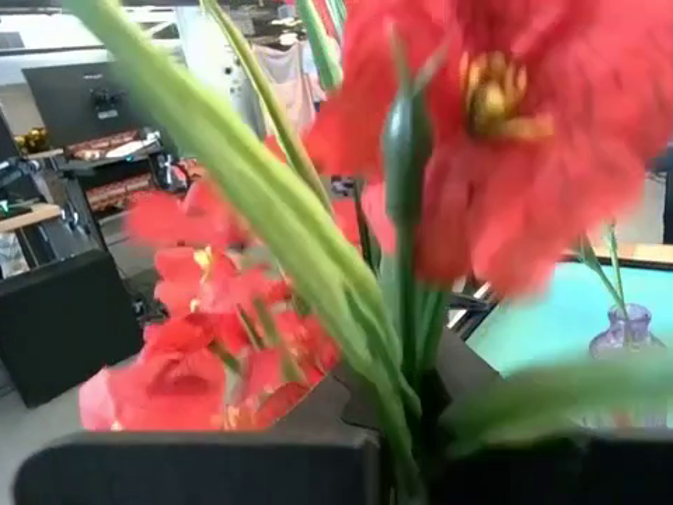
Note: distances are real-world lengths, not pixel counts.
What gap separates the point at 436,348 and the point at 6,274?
9.682ft

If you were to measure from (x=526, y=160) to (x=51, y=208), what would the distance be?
108.72 inches

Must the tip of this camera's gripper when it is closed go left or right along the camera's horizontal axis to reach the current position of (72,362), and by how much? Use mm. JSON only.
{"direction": "left", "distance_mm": 1325}

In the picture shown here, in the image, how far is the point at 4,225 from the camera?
2205 millimetres

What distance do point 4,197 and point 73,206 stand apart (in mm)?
527

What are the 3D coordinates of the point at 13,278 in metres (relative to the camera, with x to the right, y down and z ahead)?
(-1.520, 0.123, 2.189)

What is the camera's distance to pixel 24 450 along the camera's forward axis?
6.232ft

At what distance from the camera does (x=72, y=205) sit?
300.8cm

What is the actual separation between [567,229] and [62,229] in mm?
3018

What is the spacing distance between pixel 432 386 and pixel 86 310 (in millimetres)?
2581

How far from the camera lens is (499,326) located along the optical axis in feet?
1.88

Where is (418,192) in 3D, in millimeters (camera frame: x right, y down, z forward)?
(13, -10, 73)

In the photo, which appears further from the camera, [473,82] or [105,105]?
[105,105]

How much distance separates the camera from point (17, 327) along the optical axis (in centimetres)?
211.1

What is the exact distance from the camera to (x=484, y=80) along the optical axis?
6.8 cm

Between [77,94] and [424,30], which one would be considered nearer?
[424,30]

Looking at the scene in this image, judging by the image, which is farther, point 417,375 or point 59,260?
point 59,260

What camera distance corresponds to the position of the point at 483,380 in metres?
0.07

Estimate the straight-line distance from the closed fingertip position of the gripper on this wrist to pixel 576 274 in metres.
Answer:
0.64

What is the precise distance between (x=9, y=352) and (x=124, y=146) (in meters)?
1.33

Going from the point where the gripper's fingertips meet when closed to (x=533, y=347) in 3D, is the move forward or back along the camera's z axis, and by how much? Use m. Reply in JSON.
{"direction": "forward", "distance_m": 0.409}

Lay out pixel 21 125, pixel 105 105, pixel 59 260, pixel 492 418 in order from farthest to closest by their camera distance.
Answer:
1. pixel 21 125
2. pixel 105 105
3. pixel 59 260
4. pixel 492 418

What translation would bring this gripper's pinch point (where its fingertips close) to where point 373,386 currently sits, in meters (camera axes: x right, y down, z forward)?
(-0.009, 0.001, -0.039)

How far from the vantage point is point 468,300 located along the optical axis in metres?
0.62

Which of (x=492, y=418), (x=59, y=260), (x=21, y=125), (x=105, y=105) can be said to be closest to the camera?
(x=492, y=418)

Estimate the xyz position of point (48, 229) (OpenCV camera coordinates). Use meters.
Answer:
(-1.577, -0.126, 2.547)

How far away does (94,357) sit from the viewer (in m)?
2.37
